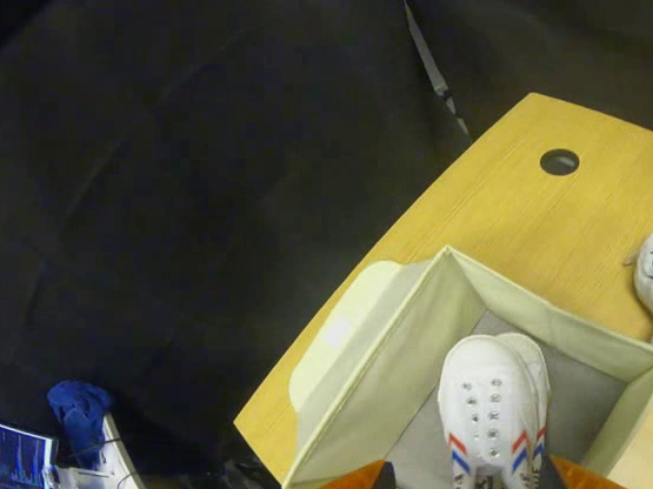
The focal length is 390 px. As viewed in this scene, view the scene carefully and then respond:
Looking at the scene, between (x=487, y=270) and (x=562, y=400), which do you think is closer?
(x=487, y=270)

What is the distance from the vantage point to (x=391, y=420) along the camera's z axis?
33.9 cm

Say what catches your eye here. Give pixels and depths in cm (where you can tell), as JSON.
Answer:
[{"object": "pale fabric storage box", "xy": [359, 394], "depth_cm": 28.4}, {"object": "white sneaker", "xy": [492, 429]}]

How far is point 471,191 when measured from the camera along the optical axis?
21.19 inches

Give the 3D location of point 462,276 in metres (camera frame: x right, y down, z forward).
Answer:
(0.120, 0.032, 0.324)

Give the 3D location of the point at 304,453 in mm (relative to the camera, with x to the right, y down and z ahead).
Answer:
(-30, 180, 262)

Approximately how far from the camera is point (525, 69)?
623 millimetres

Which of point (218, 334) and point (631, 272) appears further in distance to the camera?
point (218, 334)

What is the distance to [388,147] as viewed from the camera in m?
0.963

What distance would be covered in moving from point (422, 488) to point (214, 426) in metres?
1.026

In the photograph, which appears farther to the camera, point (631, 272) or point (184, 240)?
point (184, 240)

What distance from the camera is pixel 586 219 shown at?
1.344 feet

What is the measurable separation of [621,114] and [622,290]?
400mm

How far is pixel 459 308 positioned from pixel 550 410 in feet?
0.510

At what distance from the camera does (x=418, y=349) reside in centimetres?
32.3

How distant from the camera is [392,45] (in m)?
0.794

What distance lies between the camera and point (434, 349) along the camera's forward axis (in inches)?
13.63

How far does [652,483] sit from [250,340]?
100.9 centimetres
